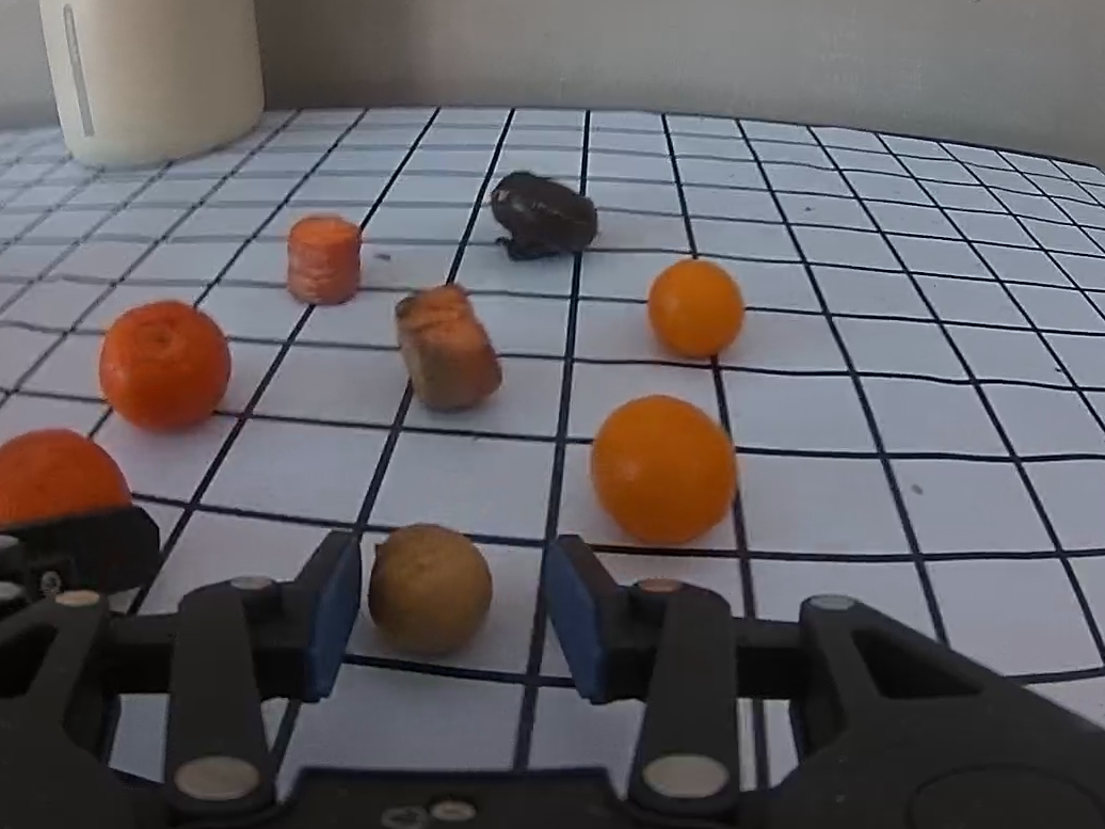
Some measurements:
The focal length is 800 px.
[request] Would you say the round brown fruit or the orange seen at x=660, y=459 is farther from the camera? Reply in plain English.
[reply] Looks like the orange.
[request] Can the hand, opened 90 mm, get around the orange seen at x=660, y=459?
[reply] Yes.
